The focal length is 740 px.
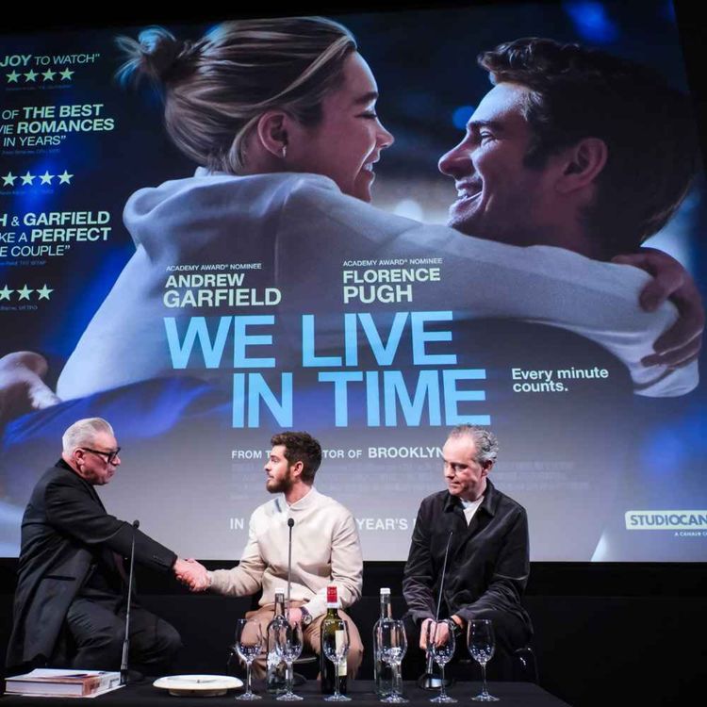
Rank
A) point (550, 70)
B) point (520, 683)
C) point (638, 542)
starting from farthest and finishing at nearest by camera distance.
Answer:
1. point (550, 70)
2. point (638, 542)
3. point (520, 683)

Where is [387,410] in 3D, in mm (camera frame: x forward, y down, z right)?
(3549, 272, 164)

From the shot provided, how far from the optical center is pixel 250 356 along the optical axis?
12.0 ft

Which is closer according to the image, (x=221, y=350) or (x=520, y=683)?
(x=520, y=683)

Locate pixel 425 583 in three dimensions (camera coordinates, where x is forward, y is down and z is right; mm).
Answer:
(2611, 809, 253)

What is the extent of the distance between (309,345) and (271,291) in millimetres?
344

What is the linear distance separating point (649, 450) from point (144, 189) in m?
2.85

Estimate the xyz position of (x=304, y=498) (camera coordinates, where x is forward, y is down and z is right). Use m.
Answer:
(2.80, 0.55, -0.19)

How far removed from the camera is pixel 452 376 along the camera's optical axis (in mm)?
3562

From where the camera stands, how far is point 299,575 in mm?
2719

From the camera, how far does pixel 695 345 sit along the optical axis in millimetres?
3473

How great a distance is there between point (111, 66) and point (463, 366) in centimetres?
263

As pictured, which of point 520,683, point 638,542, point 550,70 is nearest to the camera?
point 520,683

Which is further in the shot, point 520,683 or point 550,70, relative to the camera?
point 550,70

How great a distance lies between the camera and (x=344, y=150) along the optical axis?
12.9 feet

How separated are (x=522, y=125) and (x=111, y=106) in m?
2.25

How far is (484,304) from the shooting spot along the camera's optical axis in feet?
11.9

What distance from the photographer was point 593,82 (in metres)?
3.88

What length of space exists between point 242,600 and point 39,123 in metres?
2.81

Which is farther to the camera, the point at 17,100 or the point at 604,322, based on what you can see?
the point at 17,100

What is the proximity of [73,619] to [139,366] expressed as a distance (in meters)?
1.42

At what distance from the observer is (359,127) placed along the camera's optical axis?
3963 millimetres

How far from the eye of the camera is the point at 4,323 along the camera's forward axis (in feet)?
12.5
